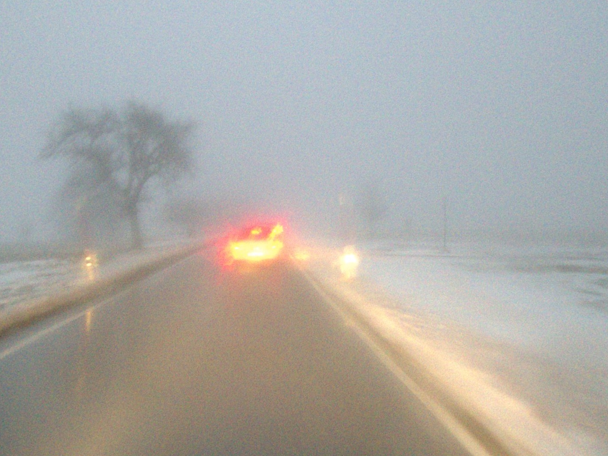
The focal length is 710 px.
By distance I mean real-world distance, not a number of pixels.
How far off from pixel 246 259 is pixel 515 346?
50.6ft

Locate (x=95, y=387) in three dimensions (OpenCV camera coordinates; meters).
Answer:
(-5.15, 3.76, 17.47)

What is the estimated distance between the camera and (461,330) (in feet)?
35.1

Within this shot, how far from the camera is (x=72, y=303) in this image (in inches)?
536

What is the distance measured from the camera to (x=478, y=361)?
801 cm

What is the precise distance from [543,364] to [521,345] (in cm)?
144

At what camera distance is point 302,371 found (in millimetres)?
7534

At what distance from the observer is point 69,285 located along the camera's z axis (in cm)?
1718

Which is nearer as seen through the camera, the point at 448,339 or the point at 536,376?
the point at 536,376

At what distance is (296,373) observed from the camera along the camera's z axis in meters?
7.46

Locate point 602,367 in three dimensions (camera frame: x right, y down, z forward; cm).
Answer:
(336, 151, 826)

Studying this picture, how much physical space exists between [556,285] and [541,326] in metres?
7.14

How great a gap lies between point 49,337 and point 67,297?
453 cm

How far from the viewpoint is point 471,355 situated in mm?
8232

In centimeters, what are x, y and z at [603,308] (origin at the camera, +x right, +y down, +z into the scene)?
(568, 147, 1385)

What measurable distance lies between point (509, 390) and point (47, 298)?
31.4ft

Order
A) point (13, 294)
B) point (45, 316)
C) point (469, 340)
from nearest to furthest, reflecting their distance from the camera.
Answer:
point (469, 340) → point (45, 316) → point (13, 294)

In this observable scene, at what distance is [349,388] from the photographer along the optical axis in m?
6.82

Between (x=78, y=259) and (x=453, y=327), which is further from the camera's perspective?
(x=78, y=259)

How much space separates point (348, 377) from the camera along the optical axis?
23.9 ft

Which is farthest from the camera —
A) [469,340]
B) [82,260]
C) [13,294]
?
[82,260]

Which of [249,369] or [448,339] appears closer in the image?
[249,369]

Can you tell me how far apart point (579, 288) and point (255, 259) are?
1043 cm
